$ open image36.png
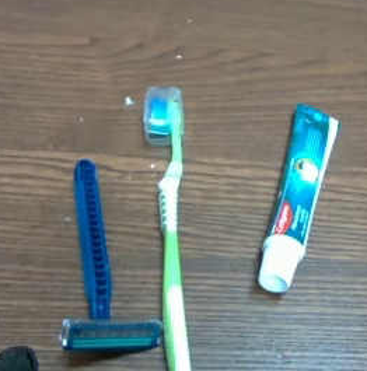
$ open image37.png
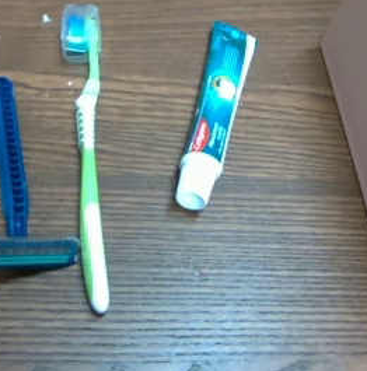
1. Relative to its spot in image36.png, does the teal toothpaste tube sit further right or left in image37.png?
Left.
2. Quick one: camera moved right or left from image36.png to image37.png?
Right.
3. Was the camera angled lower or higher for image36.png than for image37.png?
Higher.
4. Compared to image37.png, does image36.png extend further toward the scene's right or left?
Left.
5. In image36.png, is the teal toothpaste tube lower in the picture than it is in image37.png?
Yes.
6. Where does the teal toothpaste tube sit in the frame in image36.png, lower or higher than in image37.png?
Lower.
